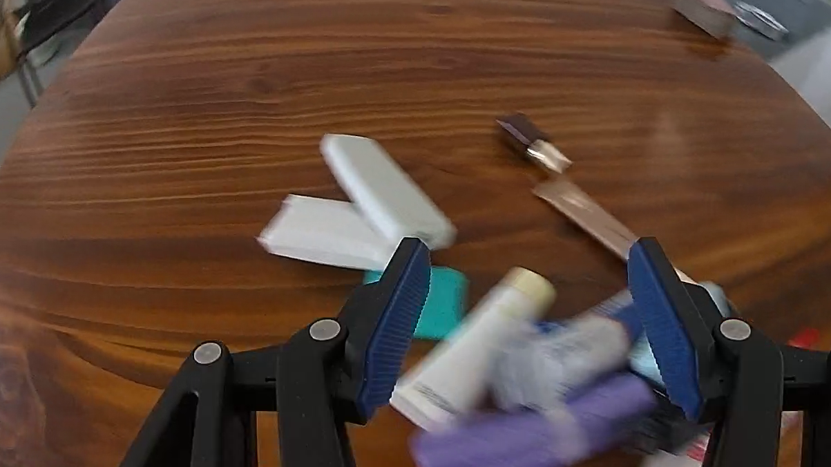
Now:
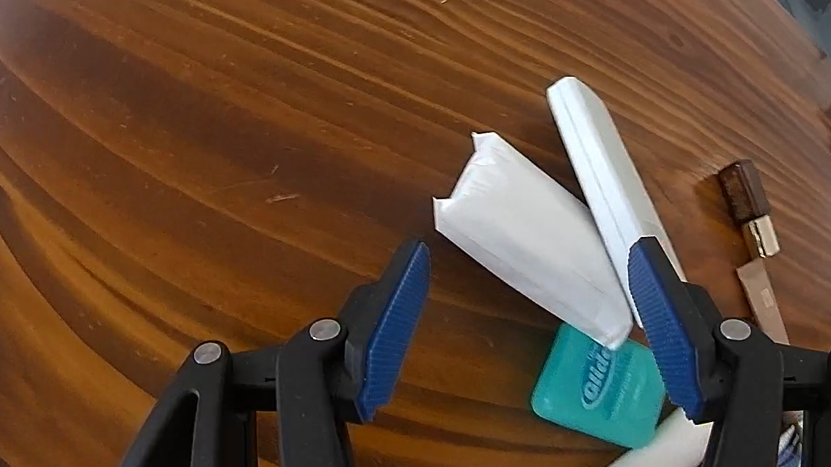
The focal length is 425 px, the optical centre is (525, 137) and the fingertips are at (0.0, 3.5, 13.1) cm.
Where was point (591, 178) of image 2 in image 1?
[352, 188]
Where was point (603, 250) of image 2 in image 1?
[365, 222]
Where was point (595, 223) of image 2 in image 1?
[359, 210]
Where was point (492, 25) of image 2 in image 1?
[297, 129]
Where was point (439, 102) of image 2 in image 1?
[275, 187]
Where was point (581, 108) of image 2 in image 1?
[338, 149]
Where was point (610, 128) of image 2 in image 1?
[371, 152]
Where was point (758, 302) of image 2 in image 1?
[568, 207]
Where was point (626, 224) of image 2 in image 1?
[371, 203]
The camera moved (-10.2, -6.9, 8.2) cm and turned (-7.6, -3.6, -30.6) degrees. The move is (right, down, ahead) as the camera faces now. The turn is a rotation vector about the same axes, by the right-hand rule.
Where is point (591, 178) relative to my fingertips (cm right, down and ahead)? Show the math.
In image 1: (352, 188)
Lens distortion: too large to triangulate
Depth by eye ≈ 15.0 cm
Right of the camera = (x − centre x) × depth / focal length = (591 − 525) × 15.0 / 425 = 2.3 cm
Down from the camera = (y − centre y) × depth / focal length = (178 − 137) × 15.0 / 425 = 1.4 cm
From the fingertips = (right, down, depth) − fingertips = (2.3, 1.4, 15.0) − (0.0, 3.5, 13.1) = (2.3, -2.1, 1.9) cm
Between the fingers? no
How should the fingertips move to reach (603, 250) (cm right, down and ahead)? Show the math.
In image 1: (365, 222)
Lens distortion: too large to triangulate
Depth by eye ≈ 14.0 cm
Right of the camera ≈ 2.7 cm
Down from the camera ≈ 3.9 cm
From the fingertips = (right, down, depth) − fingertips = (2.7, 3.9, 14.0) − (0.0, 3.5, 13.1) = (2.7, 0.4, 0.9) cm
Between the fingers? maybe
